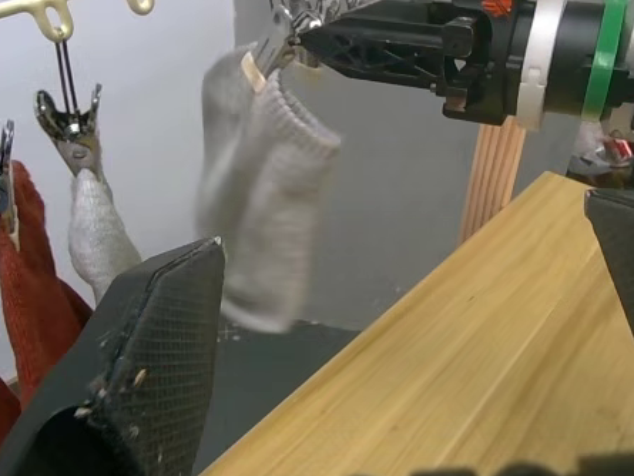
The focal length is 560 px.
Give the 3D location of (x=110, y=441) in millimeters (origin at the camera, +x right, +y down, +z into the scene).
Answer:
(-23, 23, 66)

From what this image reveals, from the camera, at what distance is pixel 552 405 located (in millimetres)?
382

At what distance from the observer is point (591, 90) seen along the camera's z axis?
0.21 m

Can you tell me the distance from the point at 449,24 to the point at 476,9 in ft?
0.05

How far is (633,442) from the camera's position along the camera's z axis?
13.99 inches

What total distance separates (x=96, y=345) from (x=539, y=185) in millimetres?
585

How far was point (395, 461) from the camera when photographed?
0.35 meters

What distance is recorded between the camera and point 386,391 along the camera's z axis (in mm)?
390

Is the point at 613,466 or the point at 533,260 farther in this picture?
the point at 533,260

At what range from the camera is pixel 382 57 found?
0.24 meters

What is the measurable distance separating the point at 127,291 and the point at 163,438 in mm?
20

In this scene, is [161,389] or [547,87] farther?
[547,87]

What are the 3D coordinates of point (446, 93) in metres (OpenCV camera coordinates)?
(0.056, -0.062, 0.235)

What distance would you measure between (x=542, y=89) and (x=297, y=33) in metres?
0.11

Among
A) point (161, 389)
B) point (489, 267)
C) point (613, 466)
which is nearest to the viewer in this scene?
point (613, 466)

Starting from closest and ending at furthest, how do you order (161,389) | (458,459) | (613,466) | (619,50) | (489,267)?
(613,466)
(161,389)
(619,50)
(458,459)
(489,267)

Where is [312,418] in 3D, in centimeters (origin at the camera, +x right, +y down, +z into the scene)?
(-0.2, 11.5, 36.9)

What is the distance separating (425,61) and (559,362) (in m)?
0.28

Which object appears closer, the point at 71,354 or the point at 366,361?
the point at 71,354

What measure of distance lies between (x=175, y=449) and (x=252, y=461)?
11.06 inches

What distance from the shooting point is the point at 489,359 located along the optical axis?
1.359 feet

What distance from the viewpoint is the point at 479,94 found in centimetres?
23.2

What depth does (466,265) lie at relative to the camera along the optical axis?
501 millimetres
